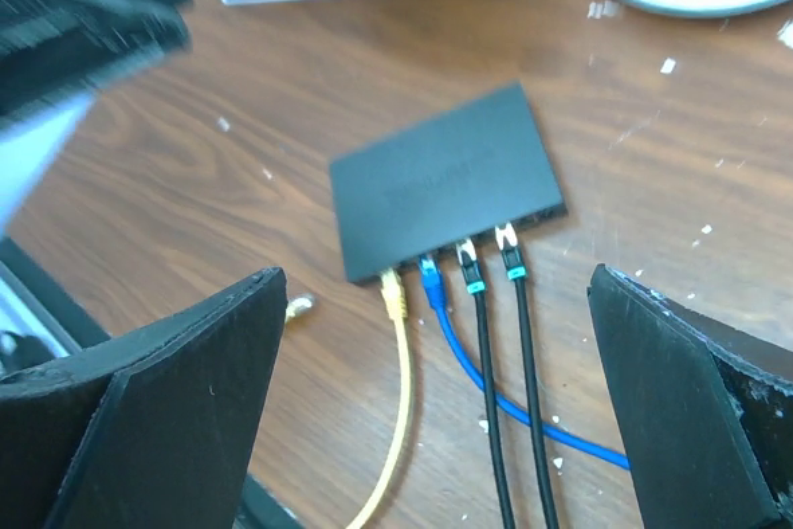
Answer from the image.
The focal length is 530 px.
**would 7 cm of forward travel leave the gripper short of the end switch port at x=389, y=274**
Yes.

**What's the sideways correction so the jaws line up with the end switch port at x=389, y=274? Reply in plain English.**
It's 3.4 cm to the left.

